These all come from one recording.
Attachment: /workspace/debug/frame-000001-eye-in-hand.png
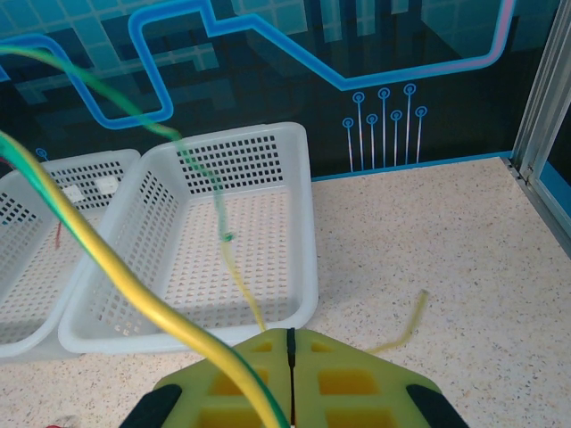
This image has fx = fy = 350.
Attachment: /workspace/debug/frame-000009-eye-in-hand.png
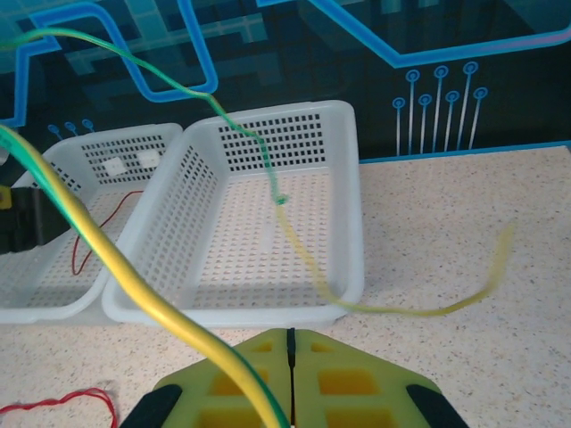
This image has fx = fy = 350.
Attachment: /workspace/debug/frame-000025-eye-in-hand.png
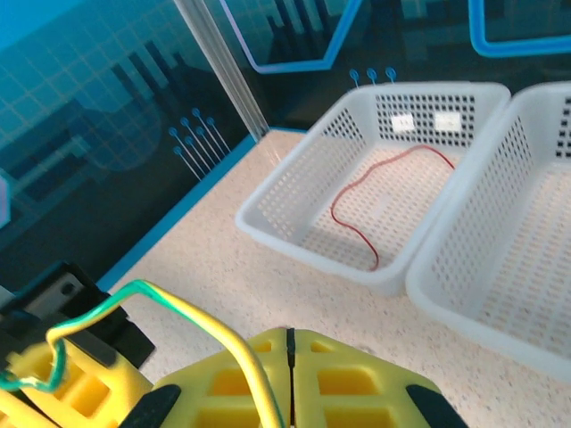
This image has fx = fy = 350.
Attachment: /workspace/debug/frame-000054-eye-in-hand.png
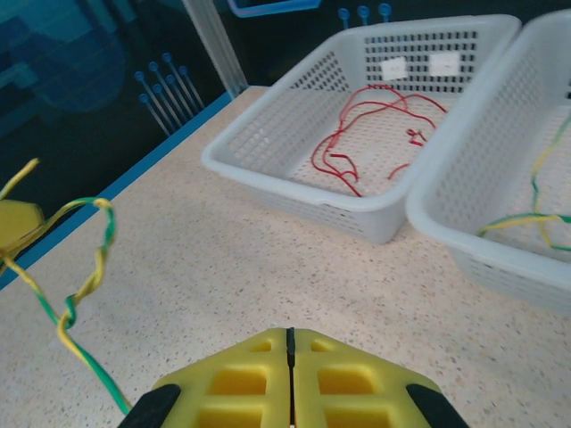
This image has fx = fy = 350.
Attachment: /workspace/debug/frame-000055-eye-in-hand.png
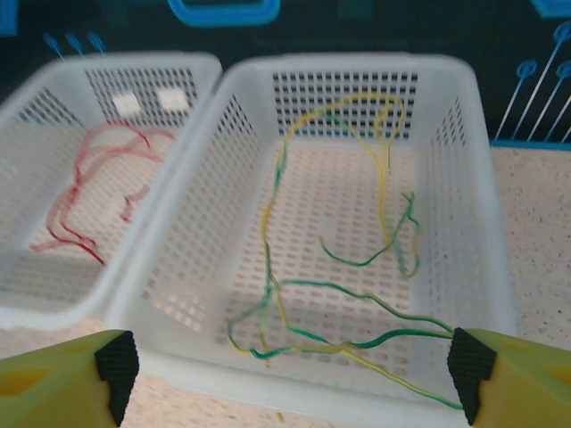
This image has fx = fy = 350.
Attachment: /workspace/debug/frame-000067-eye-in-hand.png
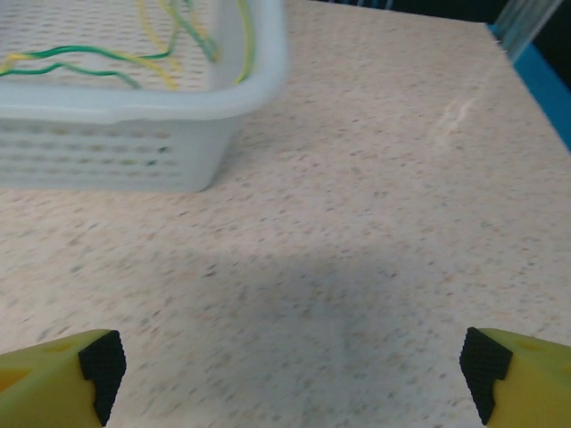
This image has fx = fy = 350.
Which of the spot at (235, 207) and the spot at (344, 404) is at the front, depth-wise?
the spot at (344, 404)
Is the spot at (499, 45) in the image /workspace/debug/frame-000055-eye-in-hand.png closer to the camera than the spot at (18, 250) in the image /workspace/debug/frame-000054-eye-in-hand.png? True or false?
false
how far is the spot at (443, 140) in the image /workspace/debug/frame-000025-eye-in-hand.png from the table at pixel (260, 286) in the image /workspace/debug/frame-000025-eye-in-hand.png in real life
about 369 mm
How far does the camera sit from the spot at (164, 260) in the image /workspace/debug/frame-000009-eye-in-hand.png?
about 433 mm
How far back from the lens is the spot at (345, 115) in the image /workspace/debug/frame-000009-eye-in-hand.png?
about 480 mm
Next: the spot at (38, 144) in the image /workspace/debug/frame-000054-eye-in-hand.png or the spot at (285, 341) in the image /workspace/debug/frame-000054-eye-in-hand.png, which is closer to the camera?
the spot at (285, 341) in the image /workspace/debug/frame-000054-eye-in-hand.png
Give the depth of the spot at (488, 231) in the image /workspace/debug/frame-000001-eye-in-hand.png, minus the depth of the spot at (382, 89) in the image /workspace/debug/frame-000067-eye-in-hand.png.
127 mm
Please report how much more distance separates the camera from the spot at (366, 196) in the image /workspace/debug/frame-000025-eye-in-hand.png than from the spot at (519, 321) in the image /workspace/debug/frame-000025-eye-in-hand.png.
about 214 mm
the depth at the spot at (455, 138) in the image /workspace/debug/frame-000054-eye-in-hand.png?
about 298 mm
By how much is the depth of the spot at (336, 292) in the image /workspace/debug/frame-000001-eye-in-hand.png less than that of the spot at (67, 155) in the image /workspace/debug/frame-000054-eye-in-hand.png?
211 mm
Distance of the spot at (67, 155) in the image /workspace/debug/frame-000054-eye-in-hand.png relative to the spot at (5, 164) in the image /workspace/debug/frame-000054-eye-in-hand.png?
about 94 mm
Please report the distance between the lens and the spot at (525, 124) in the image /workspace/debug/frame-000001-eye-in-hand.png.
about 524 mm
